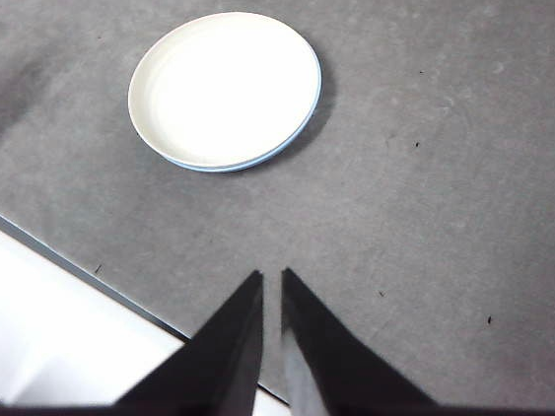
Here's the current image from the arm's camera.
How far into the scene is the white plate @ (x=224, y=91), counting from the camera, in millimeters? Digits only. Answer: 492
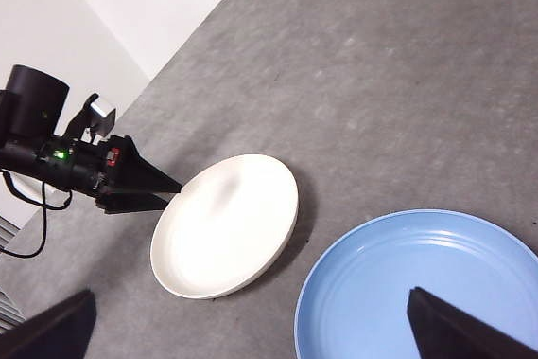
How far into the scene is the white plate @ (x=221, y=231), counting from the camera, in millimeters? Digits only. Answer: 514
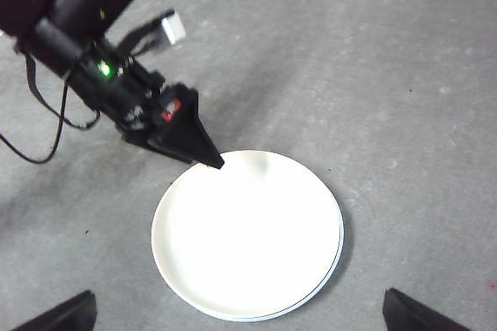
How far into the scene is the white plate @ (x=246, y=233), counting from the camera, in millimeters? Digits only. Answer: 452
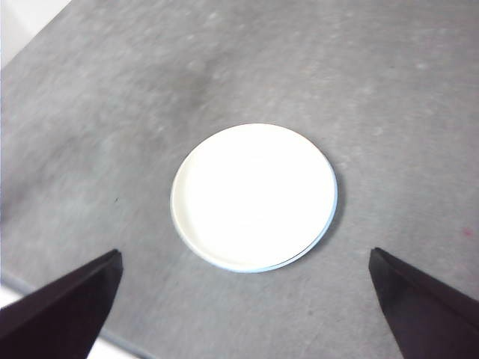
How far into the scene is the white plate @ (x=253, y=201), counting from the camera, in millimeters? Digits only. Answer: 450
